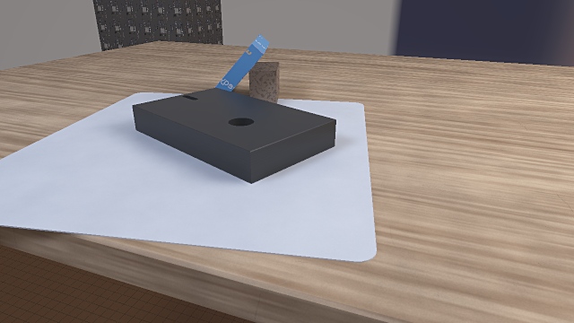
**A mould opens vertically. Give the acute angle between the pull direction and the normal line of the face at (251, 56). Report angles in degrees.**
90°.

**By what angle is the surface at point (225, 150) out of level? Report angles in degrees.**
90°.

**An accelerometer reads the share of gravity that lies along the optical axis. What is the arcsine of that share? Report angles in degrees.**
24°.

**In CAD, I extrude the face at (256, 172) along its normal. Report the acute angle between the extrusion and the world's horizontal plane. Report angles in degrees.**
0°.

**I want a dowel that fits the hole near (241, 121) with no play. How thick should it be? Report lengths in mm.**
23 millimetres.

